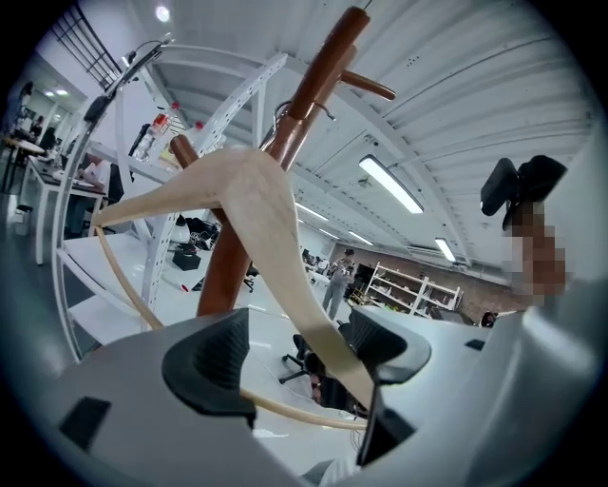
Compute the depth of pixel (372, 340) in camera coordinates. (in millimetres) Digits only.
77
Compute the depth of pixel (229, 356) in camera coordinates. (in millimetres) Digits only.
77
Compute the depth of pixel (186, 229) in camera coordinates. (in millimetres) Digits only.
809
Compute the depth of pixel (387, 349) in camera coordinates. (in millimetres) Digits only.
65
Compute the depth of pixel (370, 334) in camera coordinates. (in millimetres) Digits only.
80
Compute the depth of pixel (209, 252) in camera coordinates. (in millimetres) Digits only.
1075
